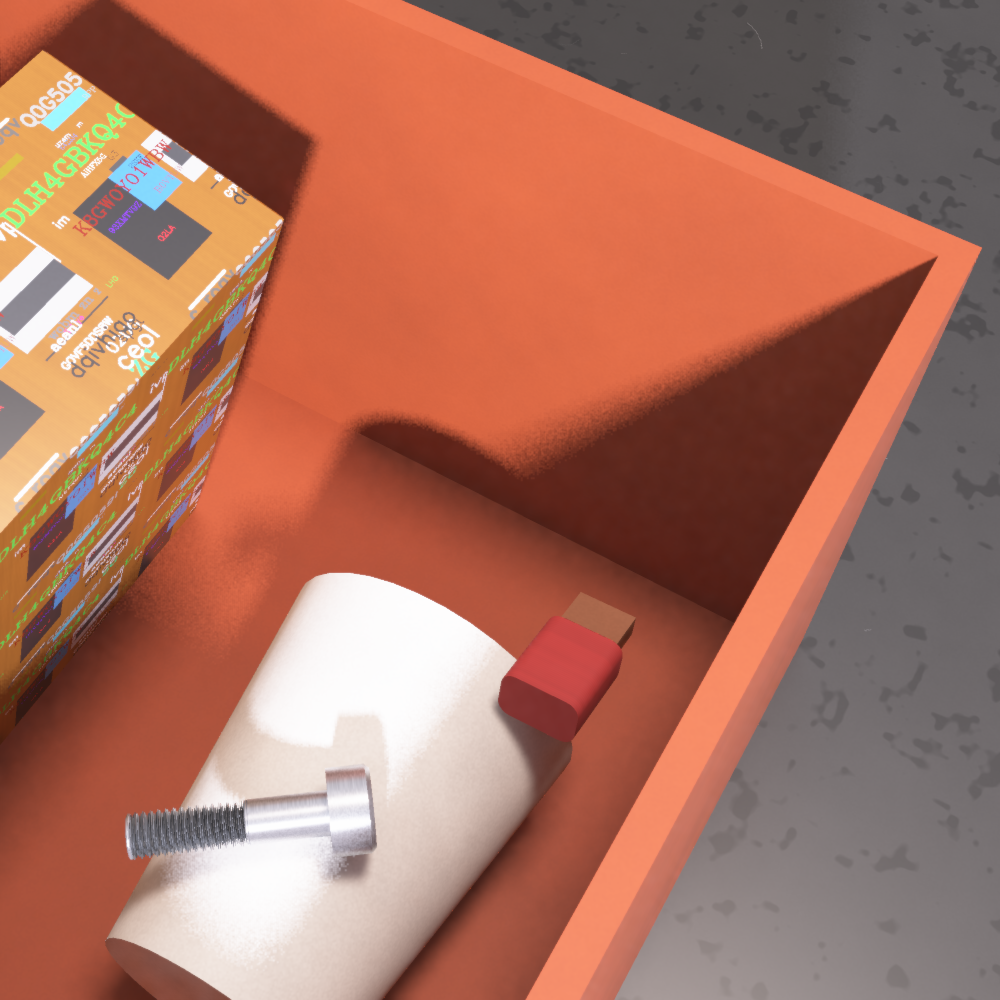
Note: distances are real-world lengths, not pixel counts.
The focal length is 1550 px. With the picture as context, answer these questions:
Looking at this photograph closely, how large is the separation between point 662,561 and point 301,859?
0.159 metres

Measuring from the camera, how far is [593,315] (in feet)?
1.267

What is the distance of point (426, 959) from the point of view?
399 millimetres

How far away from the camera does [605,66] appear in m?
0.592

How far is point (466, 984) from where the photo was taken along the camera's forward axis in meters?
0.396

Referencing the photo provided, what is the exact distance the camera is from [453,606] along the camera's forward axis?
456mm

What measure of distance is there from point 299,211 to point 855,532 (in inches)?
7.75

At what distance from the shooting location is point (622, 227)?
0.357 meters

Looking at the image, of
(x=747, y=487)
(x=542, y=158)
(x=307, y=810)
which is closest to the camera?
(x=307, y=810)

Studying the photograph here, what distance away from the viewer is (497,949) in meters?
0.401

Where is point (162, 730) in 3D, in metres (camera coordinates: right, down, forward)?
(-0.093, 0.064, 0.429)

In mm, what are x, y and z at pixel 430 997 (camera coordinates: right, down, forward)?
(-18, 126, 393)

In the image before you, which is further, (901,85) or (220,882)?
(901,85)

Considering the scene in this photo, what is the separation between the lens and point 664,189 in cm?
34.2

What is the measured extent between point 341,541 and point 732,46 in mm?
270

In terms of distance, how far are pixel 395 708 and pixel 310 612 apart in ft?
0.123

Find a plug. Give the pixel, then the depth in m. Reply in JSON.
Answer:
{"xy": [567, 668], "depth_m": 0.352}

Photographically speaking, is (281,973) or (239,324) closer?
(281,973)
